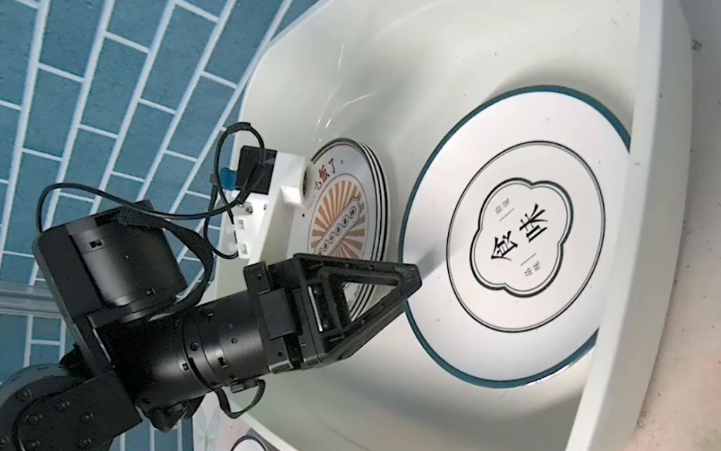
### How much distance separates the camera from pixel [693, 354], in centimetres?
23.6 centimeters.

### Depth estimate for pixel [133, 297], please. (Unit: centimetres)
33.9 centimeters.

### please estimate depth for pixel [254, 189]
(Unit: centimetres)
36.9 centimeters.

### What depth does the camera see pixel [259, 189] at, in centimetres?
36.9 centimeters.

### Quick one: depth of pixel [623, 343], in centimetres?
18.8 centimeters.

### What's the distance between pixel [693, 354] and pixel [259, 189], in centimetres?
27.9 centimeters.

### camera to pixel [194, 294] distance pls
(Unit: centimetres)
36.2 centimeters.

